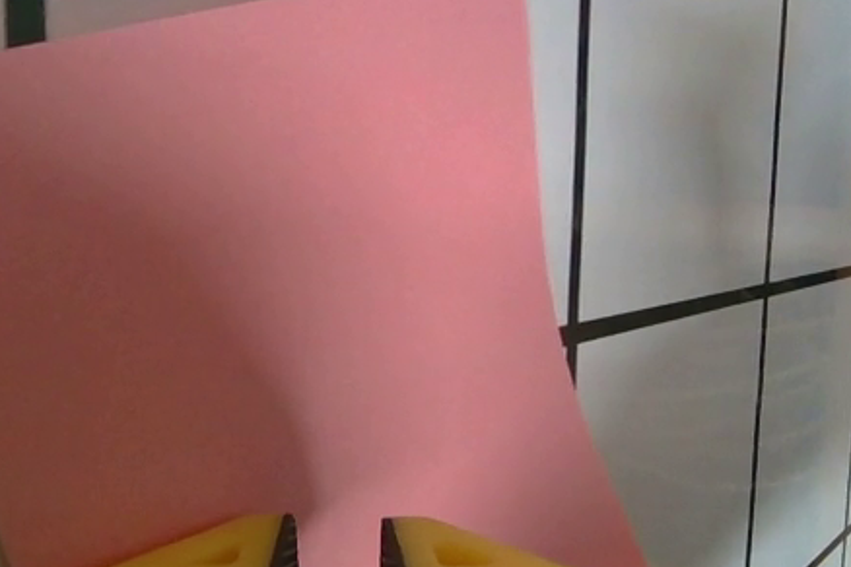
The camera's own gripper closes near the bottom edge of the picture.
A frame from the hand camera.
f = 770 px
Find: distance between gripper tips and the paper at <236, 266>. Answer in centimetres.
Roughly 3.7 centimeters.
